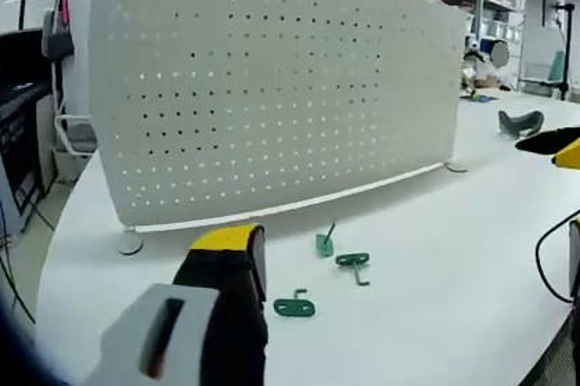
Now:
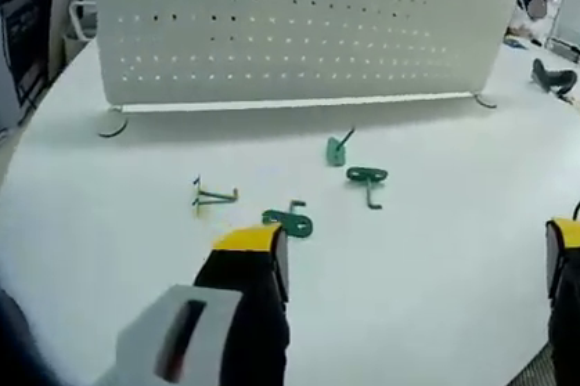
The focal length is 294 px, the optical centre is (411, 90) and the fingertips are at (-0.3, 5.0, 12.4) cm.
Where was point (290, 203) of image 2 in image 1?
[294, 292]
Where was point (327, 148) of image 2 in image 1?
[316, 243]
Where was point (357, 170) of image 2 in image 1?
[344, 257]
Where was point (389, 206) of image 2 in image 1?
[377, 282]
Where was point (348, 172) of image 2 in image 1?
[336, 259]
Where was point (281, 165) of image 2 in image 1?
[280, 262]
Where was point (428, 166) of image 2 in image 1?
[407, 242]
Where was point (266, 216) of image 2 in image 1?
[276, 305]
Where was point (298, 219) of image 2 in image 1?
[302, 303]
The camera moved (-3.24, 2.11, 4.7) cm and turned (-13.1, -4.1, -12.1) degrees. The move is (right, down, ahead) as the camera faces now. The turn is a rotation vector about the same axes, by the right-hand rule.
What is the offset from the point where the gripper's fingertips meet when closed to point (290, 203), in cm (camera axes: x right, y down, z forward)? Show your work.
In image 1: (294, 292)
Lens distortion: too large to triangulate
Depth: about 24.7 cm
Right of the camera: about -11.5 cm
Down from the camera: about 10.8 cm
Offset = (right, down, depth) - fingertips = (-11.5, 10.8, 24.7) - (-0.3, 5.0, 12.4) = (-11.2, 5.8, 12.3) cm
Between the fingers? no
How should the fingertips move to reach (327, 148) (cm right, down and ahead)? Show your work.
In image 1: (316, 243)
Lens distortion: too large to triangulate
Depth: about 33.1 cm
Right of the camera: about -9.9 cm
Down from the camera: about 6.9 cm
Offset = (right, down, depth) - fingertips = (-9.9, 6.9, 33.1) - (-0.3, 5.0, 12.4) = (-9.6, 1.9, 20.7) cm
Between the fingers? no
